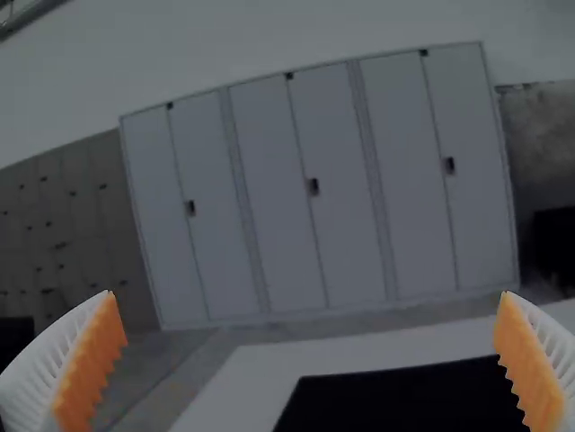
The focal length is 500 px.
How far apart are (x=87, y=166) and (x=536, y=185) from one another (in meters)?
3.935

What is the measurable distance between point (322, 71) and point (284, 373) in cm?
286.9

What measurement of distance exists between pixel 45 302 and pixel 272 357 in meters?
4.227

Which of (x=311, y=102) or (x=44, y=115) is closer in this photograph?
(x=311, y=102)

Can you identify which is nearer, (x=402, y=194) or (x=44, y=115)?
(x=402, y=194)

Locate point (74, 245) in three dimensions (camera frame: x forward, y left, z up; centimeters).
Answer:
(417.8, 226.1, -19.1)

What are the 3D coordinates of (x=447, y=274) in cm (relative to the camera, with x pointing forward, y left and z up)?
(359.4, -100.8, -36.8)

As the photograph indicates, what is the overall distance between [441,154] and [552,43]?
1.555m

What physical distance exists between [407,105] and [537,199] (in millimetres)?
1422

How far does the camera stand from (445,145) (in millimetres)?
3424

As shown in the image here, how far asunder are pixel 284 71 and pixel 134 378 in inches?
97.61

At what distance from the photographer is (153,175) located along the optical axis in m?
3.935

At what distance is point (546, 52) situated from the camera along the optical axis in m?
3.546

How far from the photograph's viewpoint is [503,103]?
3722 millimetres

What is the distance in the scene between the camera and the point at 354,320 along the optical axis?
144.23 inches

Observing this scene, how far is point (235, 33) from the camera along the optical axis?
12.472 ft

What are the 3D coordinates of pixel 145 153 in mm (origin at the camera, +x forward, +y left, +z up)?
(3915, 1414, 599)

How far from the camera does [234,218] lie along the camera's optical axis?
3855 millimetres

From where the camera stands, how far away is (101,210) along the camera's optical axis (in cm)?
406.9

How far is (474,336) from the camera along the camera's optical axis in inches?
40.45

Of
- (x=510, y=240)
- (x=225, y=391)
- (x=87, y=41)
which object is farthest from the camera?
(x=87, y=41)

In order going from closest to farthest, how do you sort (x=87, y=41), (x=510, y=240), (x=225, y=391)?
(x=225, y=391) → (x=510, y=240) → (x=87, y=41)
